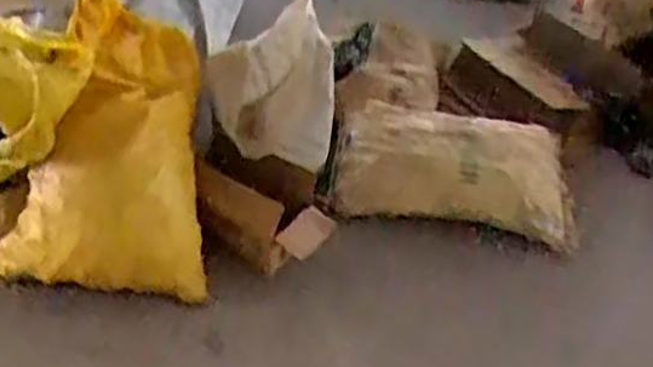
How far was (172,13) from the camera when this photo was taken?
2095 mm

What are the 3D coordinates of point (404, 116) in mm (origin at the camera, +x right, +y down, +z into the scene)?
(211, -182, 2265)

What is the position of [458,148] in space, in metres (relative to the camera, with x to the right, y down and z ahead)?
(0.346, -0.093, 2.184)

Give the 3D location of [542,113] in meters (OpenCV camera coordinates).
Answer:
(0.712, -0.233, 2.760)

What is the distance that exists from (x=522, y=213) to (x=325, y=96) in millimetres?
697

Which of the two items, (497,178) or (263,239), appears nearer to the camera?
(263,239)

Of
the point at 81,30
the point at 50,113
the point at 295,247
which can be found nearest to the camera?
the point at 50,113

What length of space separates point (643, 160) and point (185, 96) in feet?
4.72

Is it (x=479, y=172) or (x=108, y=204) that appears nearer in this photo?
(x=108, y=204)

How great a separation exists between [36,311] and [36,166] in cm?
41.1

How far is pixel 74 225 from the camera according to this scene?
1746mm

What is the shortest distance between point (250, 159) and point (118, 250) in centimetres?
40.1

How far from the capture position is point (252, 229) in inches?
78.94

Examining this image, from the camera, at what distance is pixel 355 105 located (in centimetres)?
219.8

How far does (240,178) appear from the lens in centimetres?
210.9

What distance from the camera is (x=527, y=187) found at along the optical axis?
2.26 meters

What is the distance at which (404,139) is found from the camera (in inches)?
85.08

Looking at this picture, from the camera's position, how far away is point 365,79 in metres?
2.30

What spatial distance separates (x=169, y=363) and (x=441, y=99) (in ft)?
3.73

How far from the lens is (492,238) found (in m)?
2.21

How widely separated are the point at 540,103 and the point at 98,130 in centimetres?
156.4

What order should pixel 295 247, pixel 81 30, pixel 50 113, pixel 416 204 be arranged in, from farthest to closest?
1. pixel 416 204
2. pixel 295 247
3. pixel 81 30
4. pixel 50 113

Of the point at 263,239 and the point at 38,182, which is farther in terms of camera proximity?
the point at 263,239
